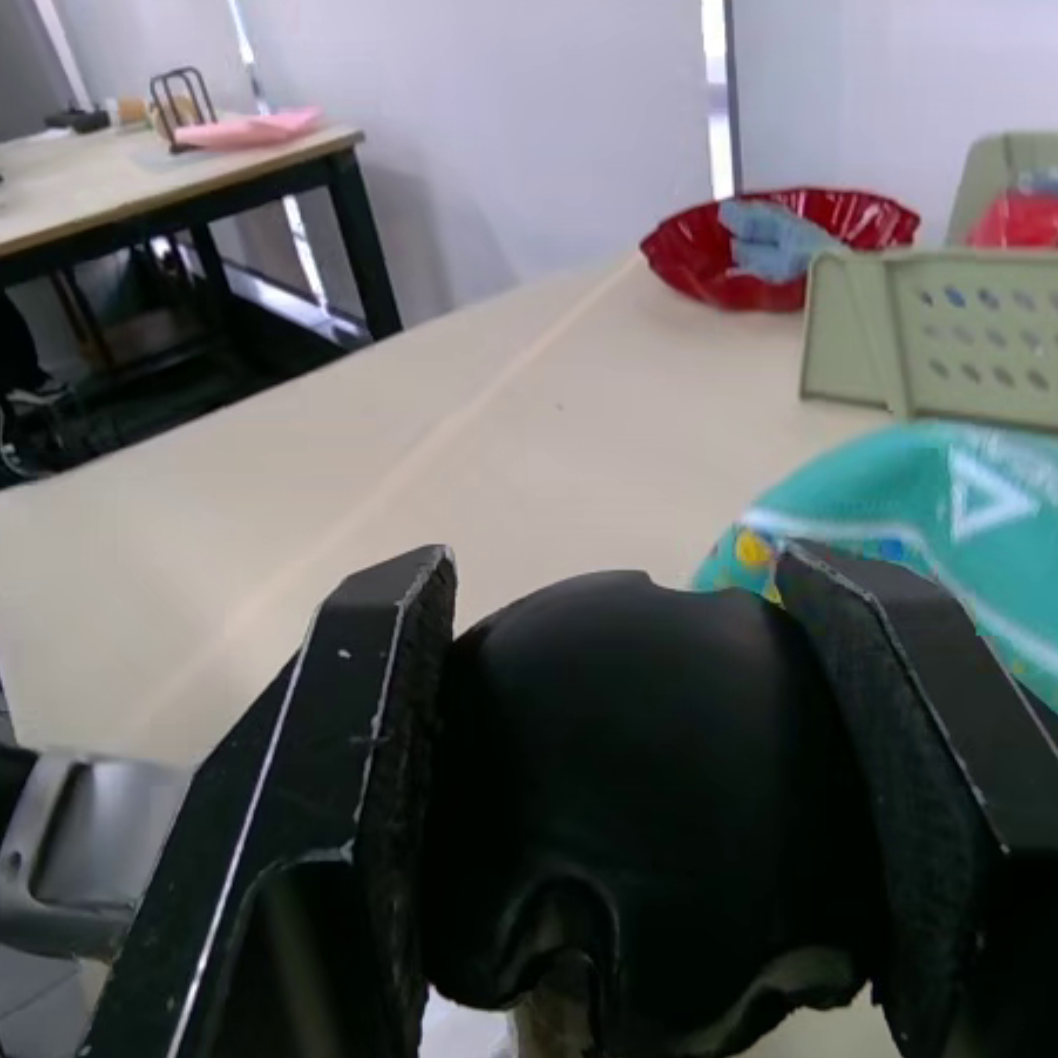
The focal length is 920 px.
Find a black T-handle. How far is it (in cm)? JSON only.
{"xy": [606, 829], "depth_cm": 6.8}
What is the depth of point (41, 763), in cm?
28.6
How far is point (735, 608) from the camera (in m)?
0.085
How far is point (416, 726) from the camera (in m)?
0.073
